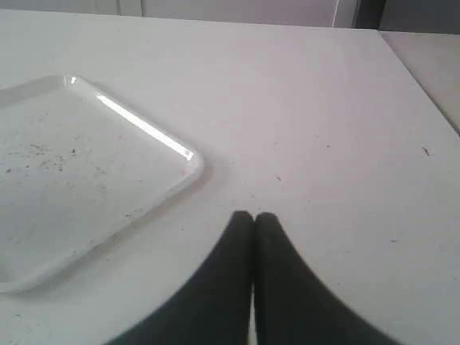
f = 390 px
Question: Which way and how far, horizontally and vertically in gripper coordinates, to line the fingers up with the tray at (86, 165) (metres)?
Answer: left by 0.151 m / down by 0.081 m

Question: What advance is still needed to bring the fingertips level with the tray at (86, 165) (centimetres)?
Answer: ~23.6 cm

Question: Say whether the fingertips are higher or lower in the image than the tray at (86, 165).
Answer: lower

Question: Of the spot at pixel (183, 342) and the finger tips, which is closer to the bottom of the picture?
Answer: the spot at pixel (183, 342)

